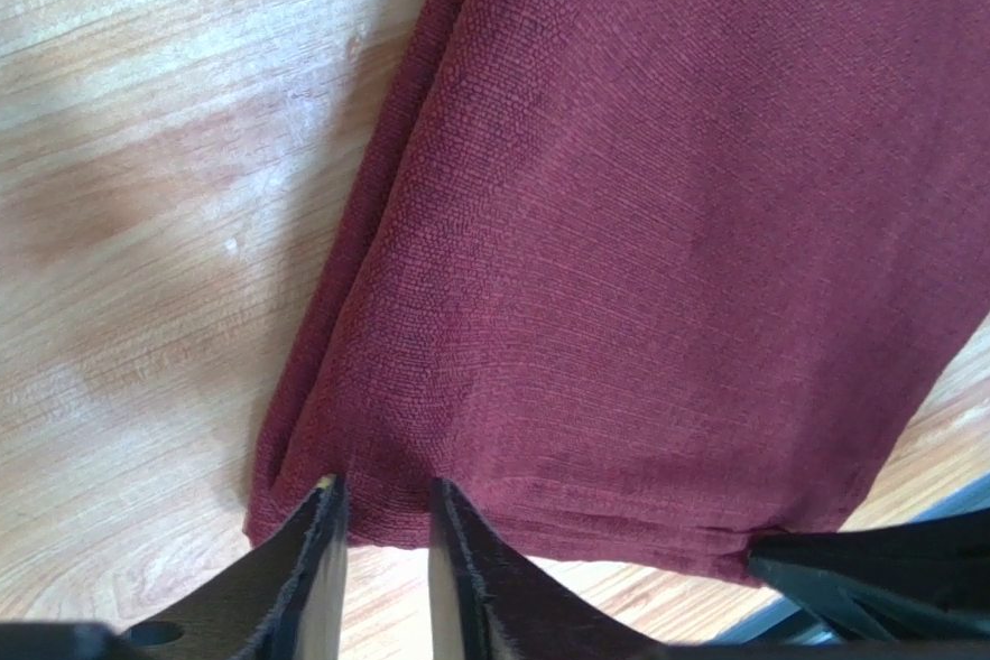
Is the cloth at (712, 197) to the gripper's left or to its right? right
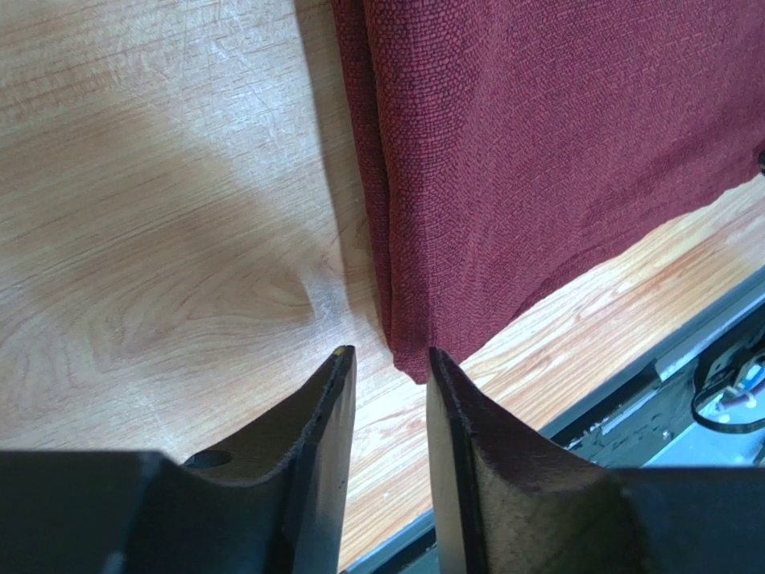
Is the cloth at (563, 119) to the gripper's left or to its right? right
